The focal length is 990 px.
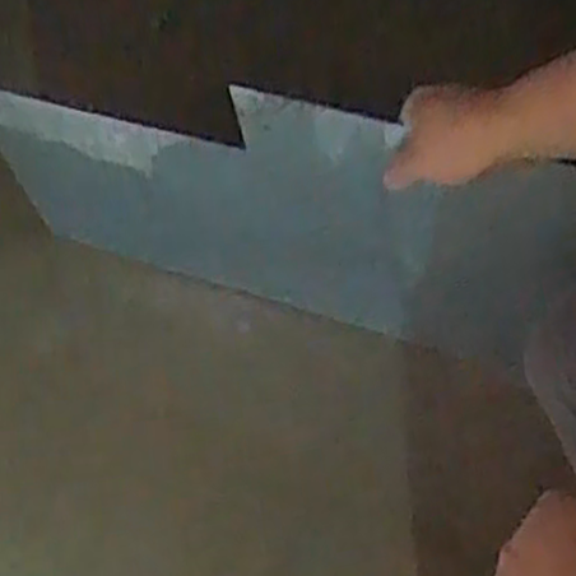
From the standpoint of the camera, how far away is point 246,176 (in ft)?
2.934

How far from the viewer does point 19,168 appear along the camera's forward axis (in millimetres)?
1091

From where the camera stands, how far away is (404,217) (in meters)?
0.826

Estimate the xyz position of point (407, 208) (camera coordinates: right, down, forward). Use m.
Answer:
(0.098, -0.064, 0.814)

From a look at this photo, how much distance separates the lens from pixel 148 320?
1097 millimetres

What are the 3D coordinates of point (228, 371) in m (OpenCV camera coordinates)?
(-0.062, 0.090, 1.063)

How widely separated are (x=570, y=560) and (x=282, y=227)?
0.590 metres

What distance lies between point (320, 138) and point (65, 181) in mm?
364

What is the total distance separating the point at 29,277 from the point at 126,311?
0.194 meters

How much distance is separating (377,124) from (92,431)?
48.5 centimetres

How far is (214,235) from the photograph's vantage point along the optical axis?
999 mm

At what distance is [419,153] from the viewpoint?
28.27 inches

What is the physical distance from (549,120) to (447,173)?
0.084 m

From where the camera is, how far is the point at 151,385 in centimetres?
108.0

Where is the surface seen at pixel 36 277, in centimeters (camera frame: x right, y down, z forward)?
(-30.3, -1.1, 123.1)

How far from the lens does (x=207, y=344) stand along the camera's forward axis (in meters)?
1.072

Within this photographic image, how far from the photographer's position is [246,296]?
3.460 ft
